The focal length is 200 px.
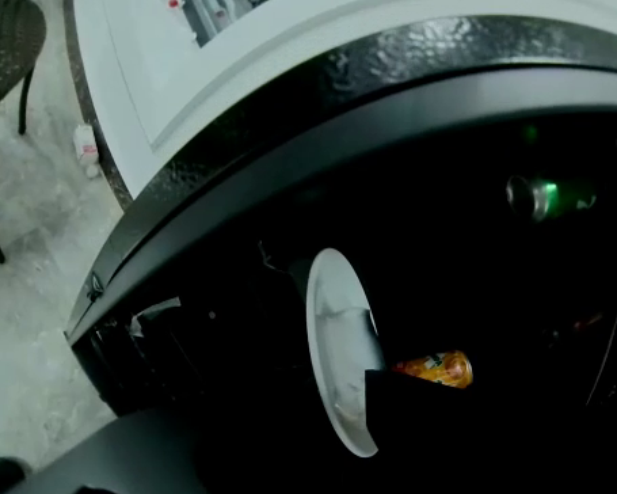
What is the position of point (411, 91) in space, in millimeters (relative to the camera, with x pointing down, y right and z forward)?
(-36, 22, 38)

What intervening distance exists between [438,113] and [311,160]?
0.032 m

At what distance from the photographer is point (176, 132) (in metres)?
0.418

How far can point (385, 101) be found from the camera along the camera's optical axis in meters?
0.040

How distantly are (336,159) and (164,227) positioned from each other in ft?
0.209

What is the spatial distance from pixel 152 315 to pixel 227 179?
218 millimetres

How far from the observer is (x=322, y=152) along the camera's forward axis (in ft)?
0.157

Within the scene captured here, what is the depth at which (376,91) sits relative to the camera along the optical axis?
41mm

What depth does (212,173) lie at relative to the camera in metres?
0.058

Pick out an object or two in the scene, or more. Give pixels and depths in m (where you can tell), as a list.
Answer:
- green can (541, 196)
- plate (341, 345)
- orange can (433, 368): 0.202 m

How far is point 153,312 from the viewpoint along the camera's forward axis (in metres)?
0.192

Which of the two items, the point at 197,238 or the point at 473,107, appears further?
the point at 197,238

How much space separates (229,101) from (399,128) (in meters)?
0.454

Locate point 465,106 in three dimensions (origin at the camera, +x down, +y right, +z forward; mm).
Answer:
(-34, 34, 35)

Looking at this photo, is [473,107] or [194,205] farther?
[194,205]

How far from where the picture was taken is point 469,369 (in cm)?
18.2

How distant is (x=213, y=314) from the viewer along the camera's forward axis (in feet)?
1.523
